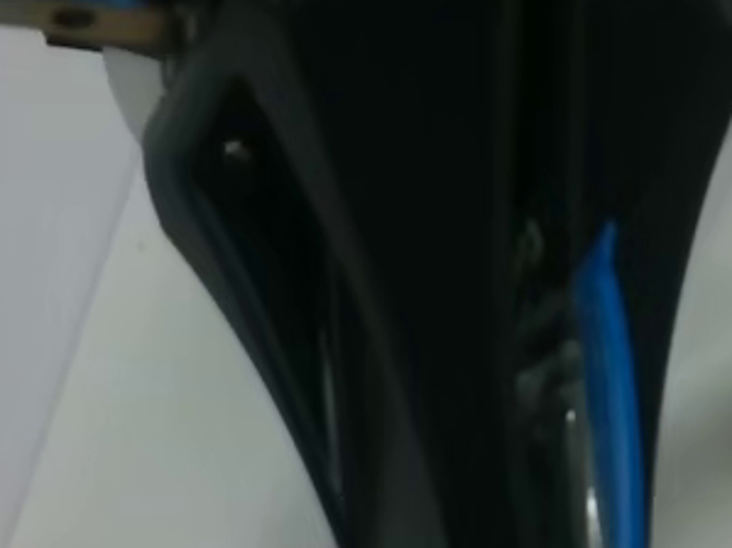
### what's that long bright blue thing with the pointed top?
it's a smooth, curved blue strip, but it's too blurry to say exactly what it's part of.

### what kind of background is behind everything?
a plain whitish-grey surface

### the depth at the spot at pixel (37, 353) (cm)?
Looks like 61.6 centimetres.

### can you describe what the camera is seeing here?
it's a blurry close-up dominated by a big dark, glossy black shape that narrows toward the bottom, with a recessed opening on its left side. there's a bright accent on the right part of it, and a bit of something tan pokes in at the top left. the background is plain and pale.

